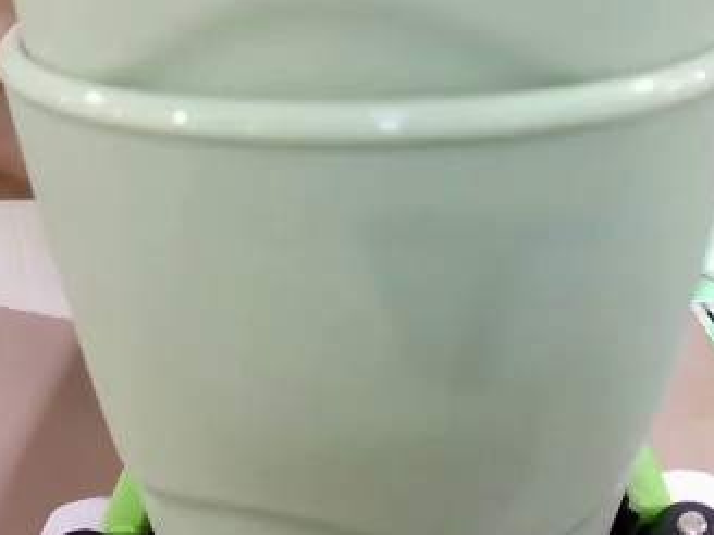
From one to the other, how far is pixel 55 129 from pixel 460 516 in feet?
0.17

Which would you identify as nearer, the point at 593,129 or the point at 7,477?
the point at 593,129

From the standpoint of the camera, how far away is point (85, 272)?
0.07 m

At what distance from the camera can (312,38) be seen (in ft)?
0.17

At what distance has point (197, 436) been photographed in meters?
0.07

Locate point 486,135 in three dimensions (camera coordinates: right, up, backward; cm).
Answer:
(0.9, 0.9, -5.4)

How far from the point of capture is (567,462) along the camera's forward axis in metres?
0.08

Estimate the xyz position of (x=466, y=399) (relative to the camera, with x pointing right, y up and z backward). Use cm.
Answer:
(1.0, -1.1, -6.8)

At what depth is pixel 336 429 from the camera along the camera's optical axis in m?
0.07

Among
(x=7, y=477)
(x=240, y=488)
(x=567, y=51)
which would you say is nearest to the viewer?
(x=567, y=51)

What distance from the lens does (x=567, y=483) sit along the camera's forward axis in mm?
80

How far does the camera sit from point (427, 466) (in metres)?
0.07

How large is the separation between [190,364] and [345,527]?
2.3 centimetres

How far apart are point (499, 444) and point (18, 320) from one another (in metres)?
0.46

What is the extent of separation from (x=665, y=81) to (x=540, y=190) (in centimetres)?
1.4

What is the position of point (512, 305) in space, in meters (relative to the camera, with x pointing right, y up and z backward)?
(0.013, -0.003, -0.063)

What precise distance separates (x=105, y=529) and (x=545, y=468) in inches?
2.50

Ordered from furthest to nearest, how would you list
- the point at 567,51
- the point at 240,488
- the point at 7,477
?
1. the point at 7,477
2. the point at 240,488
3. the point at 567,51

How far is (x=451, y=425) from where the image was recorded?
69 millimetres

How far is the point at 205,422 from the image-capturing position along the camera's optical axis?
0.07m

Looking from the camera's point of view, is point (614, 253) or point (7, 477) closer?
point (614, 253)
